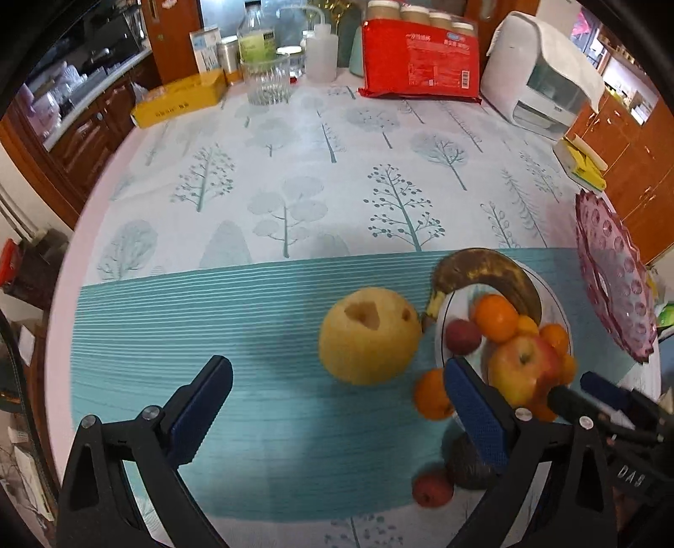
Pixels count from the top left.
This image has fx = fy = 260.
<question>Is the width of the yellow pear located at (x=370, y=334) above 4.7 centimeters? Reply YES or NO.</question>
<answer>YES</answer>
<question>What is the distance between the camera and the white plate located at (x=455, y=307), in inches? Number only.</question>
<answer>8.8</answer>
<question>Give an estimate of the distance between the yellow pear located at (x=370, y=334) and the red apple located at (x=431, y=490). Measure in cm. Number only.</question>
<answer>13.2</answer>
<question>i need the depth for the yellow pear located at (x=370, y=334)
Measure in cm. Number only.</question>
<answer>15.4</answer>
